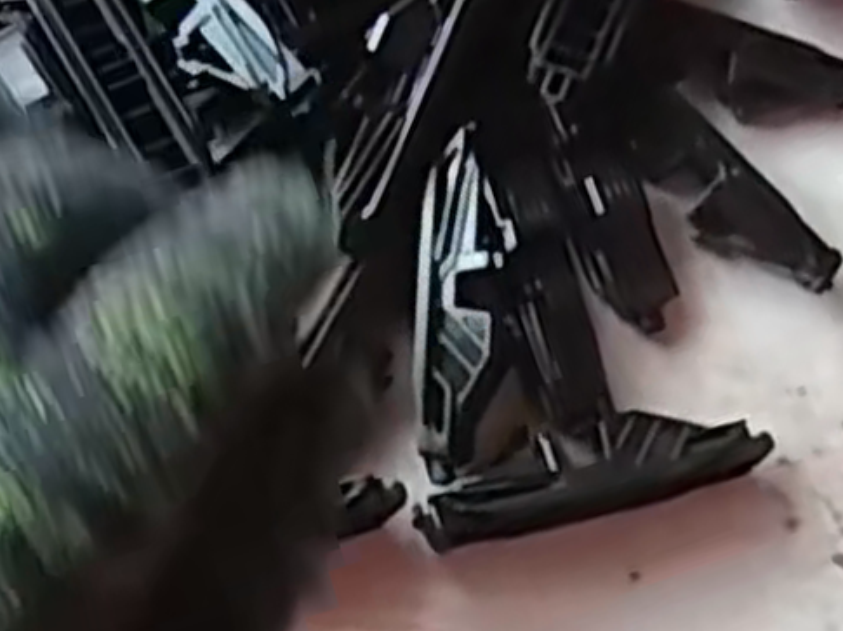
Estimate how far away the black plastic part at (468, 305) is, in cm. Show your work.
Edges: (459, 128), (472, 469)
Actual span ≈ 7.9 cm
Apparent span = √((472 − 459)² + (469 − 128)²) = 341 px
Focal length ≈ 1330 px
Depth = focal length × actual span ÷ apparent span = 1330 × 7.9 ÷ 341 = 30.8 cm
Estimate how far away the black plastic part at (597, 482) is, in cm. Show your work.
Edges: (412, 523), (772, 438)
Actual span ≈ 8.5 cm
Apparent span = √((772 − 412)² + (523 − 438)²) = 370 px
Depth = focal length × actual span ÷ apparent span = 1330 × 8.5 ÷ 370 = 30.6 cm
